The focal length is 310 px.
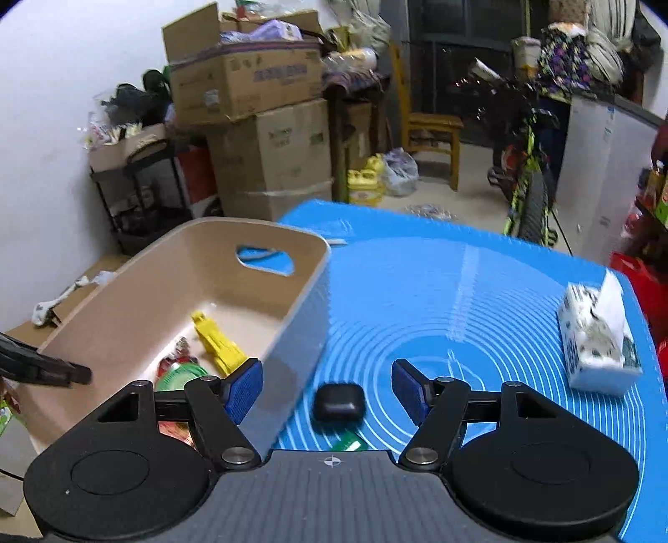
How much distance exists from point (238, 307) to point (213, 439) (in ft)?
1.116

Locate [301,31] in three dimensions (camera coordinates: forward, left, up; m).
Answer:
(0.809, 0.111, 0.928)

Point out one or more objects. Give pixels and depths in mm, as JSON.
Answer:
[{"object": "tissue pack", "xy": [597, 338], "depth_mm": 241}, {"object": "small black earbud case", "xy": [339, 402], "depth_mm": 260}, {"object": "blue mat", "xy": [480, 301], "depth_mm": 376}]

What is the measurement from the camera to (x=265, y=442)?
0.235m

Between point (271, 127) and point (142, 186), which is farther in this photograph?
point (142, 186)

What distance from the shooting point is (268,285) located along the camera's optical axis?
0.360 m

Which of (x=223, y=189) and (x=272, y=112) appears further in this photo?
(x=223, y=189)

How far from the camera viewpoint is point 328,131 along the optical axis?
1.100 meters

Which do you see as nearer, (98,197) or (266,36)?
(266,36)

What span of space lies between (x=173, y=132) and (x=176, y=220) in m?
0.315

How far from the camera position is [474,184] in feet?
5.994

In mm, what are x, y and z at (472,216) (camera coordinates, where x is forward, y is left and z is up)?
(1492, -734, 409)

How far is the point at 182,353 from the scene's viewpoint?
1.057 feet

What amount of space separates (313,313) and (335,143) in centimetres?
110.2

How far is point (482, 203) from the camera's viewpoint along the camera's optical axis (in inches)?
63.44

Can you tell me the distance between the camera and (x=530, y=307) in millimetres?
360

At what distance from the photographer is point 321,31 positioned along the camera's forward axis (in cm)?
87.2

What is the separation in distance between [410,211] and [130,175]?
1.277 m
